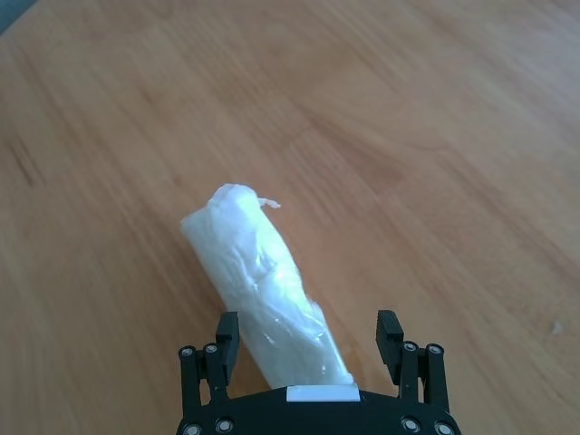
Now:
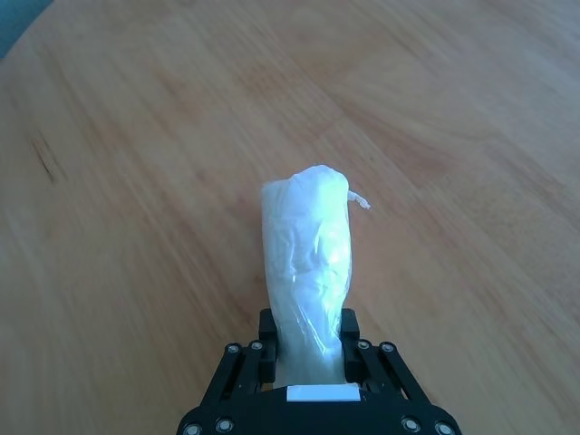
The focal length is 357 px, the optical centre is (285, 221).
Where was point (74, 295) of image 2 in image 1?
[54, 293]
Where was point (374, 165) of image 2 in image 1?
[338, 172]
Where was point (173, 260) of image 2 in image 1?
[150, 259]
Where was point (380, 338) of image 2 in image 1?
[340, 329]
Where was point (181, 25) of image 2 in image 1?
[159, 37]
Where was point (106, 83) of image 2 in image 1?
[85, 90]
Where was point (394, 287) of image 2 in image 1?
[353, 283]
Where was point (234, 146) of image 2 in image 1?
[208, 153]
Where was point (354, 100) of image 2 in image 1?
[321, 112]
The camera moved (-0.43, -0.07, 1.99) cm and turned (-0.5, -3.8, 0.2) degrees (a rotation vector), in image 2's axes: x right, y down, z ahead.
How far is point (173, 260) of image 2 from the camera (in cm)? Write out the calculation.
In image 1: (150, 259)
Lens distortion: small
Without the rotation = (150, 259) rotated by (0.5, 3.8, -0.2) degrees = (177, 255)
Shift in y = 255 - 260 = -5 px, too small to triangulate
Depth by eye ≈ 21.5 cm
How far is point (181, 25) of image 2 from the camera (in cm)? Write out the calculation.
In image 1: (159, 37)
Lens distortion: small
Without the rotation = (159, 37) rotated by (0.5, 3.8, -0.2) degrees = (184, 37)
Shift in y = 37 - 25 = 12 px
Pixels from centre = 37 - 221 = -184 px
Depth = (focal length × move down - pixels from centre × move ahead) / shift = (357 × (-0.07) - (-184) × 1.99) / 12 = (-24.99 - (-366.16)) / 12 = 341.17 / 12 = 28.4 cm
